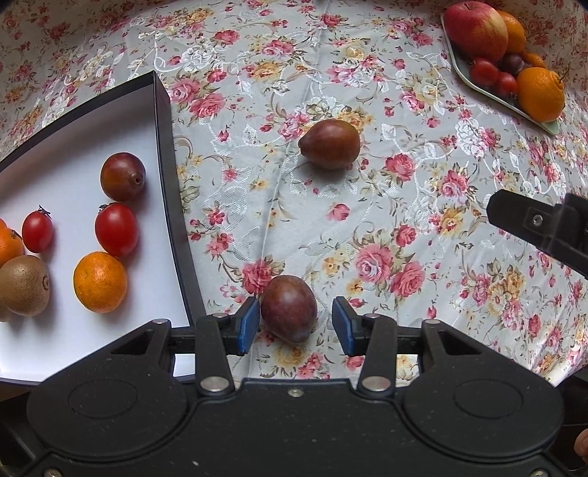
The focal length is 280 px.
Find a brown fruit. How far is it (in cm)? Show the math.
Pixel: (289, 302)
Edge pixels: (277, 335), (301, 279)
Apparent size = √((301 - 277)² + (335 - 279)²) = 61 px
Real size ≈ 3.6 cm
Depth = focal length × real size / apparent size = 280 × 3.6 / 61 = 16.5 cm
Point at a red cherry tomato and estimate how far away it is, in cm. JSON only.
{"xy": [115, 226], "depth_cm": 15.1}
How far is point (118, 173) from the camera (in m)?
0.151
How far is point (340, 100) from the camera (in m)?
0.199
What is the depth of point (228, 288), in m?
0.176
